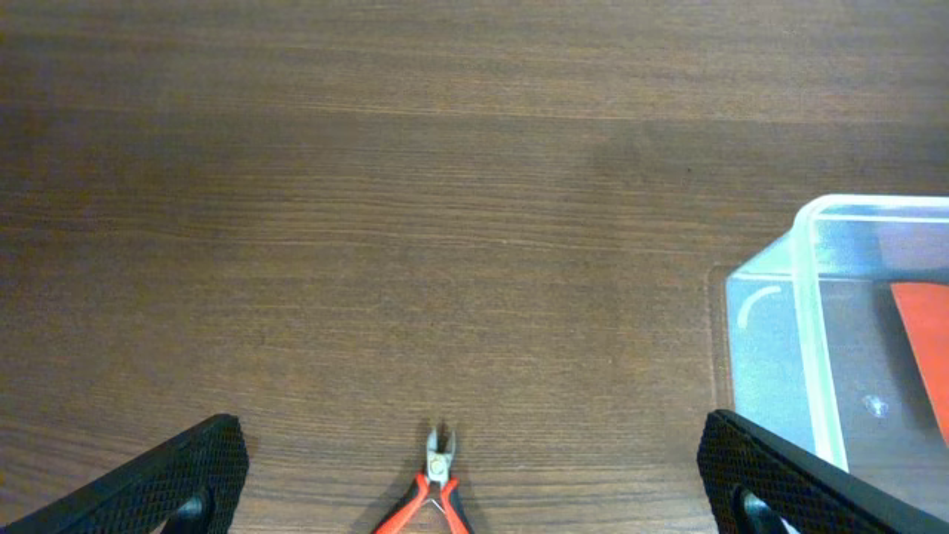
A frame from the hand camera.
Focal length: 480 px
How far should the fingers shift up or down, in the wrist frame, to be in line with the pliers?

down: 15.7 cm

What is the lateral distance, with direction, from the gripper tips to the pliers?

left: 2.2 cm

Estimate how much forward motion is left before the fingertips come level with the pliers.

12.6 cm

